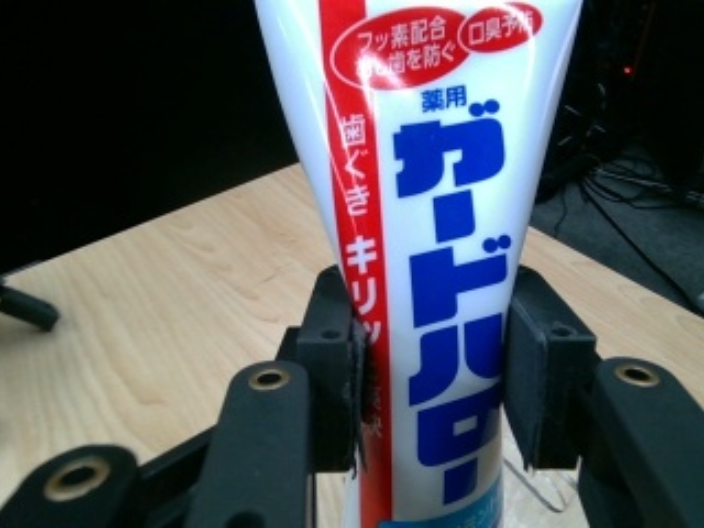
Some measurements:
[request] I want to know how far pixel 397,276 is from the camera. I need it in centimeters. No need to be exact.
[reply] 8 cm
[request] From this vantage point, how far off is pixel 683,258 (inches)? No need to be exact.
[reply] 53 in
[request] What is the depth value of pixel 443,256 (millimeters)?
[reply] 78 mm
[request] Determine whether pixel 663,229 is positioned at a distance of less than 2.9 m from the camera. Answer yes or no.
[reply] Yes
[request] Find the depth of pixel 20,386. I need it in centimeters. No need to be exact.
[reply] 34 cm
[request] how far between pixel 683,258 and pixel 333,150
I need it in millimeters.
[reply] 1599 mm
